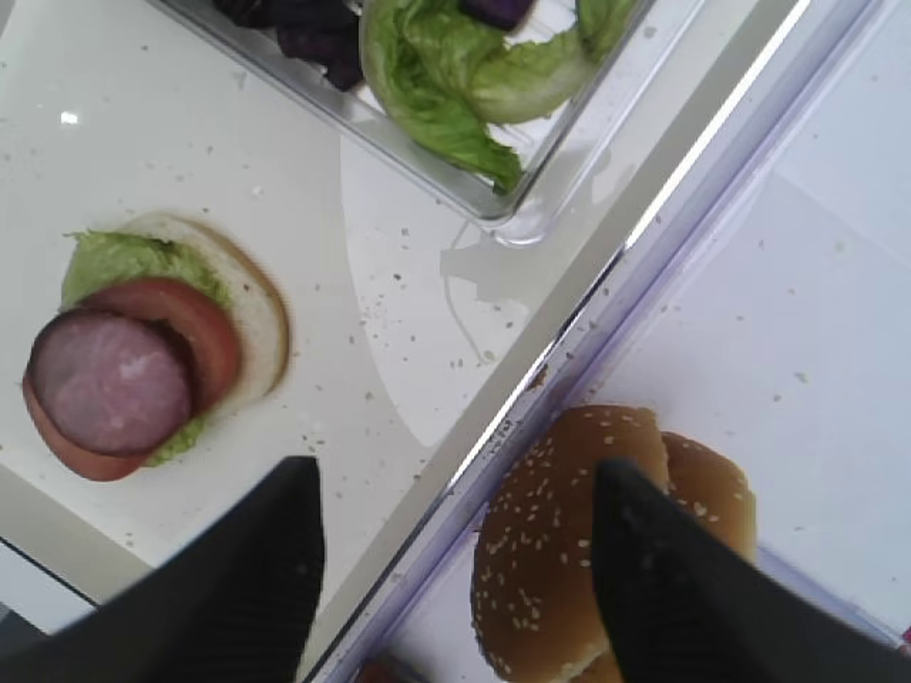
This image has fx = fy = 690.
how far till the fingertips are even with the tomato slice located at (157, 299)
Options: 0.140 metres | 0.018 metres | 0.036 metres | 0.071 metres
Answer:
0.140 metres
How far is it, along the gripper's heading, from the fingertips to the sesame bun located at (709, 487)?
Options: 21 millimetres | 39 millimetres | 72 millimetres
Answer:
72 millimetres
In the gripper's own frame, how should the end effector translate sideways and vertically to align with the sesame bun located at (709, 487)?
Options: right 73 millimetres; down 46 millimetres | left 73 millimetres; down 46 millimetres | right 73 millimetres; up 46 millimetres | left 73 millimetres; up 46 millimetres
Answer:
right 73 millimetres; down 46 millimetres
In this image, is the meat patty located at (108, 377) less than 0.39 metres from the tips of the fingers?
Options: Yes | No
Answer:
Yes
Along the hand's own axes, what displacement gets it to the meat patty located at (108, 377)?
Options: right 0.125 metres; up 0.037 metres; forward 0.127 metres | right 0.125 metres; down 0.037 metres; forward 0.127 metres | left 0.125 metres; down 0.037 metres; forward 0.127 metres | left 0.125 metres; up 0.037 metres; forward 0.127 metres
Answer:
left 0.125 metres; down 0.037 metres; forward 0.127 metres
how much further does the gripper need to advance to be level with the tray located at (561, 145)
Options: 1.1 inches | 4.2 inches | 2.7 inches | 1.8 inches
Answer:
4.2 inches
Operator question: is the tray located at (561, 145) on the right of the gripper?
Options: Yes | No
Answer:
Yes
